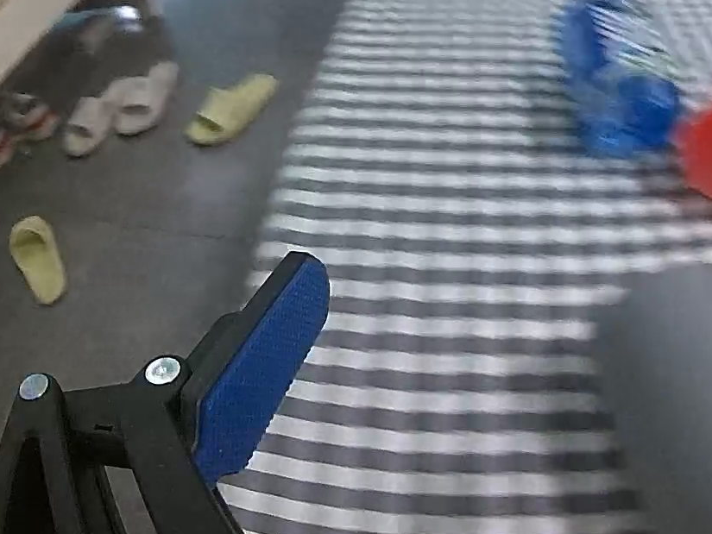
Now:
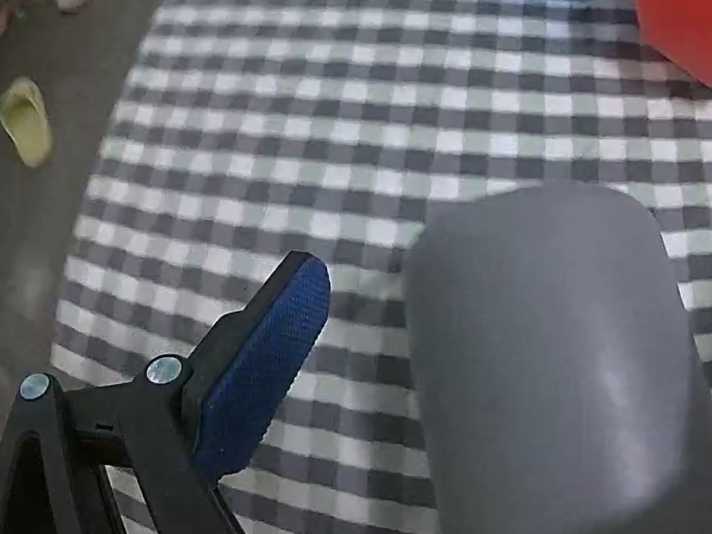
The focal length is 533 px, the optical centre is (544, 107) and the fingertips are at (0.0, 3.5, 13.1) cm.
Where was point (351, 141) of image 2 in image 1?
[496, 269]
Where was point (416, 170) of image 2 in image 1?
[553, 286]
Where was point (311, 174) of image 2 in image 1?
[470, 294]
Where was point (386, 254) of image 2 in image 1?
[548, 344]
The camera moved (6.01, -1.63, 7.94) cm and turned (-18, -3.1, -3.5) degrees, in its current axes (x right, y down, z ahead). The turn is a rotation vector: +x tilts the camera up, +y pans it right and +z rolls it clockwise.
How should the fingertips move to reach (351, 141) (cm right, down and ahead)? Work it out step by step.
Match in image 1: (496, 269)
Lens distortion: small
Without the rotation = (496, 269) rotated by (18, 3.1, 3.5) degrees = (522, 94)
Shift in x = 522 - 351 = 171 px
Pixels from centre = 522 - 544 = -22 px
Depth = (focal length × move right - pixels from centre × move ahead) / shift = (533 × 6.01 - (-22) × 7.94) / 171 = (3203.33 - (-174.68)) / 171 = 3378.01 / 171 = 19.8 cm
Right of the camera ≈ -7.5 cm
Down from the camera ≈ 1.3 cm
From the fingertips = (right, down, depth) - fingertips = (-7.5, 1.3, 19.8) - (0.0, 3.5, 13.1) = (-7.5, -2.2, 6.7) cm
Between the fingers? no
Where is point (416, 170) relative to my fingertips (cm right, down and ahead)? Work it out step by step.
Match in image 1: (553, 286)
Lens distortion: small
Without the rotation = (553, 286) rotated by (18, 3.1, 3.5) degrees = (575, 114)
Shift in x = 575 - 416 = 159 px
Pixels from centre = 575 - 544 = 31 px
Depth = (focal length × move right - pixels from centre × move ahead) / shift = (533 × 6.01 - 31 × 7.94) / 159 = (3203.33 - 246.14) / 159 = 2957.19 / 159 = 18.6 cm
Right of the camera = (x - centre x) × depth / focal length = (416 - 544) × 18.6 / 533 = -4.5 cm
Down from the camera = (y - centre y) × depth / focal length = (170 - 107) × 18.6 / 533 = 2.2 cm
From the fingertips = (right, down, depth) - fingertips = (-4.5, 2.2, 18.6) - (0.0, 3.5, 13.1) = (-4.5, -1.3, 5.5) cm
Between the fingers? no
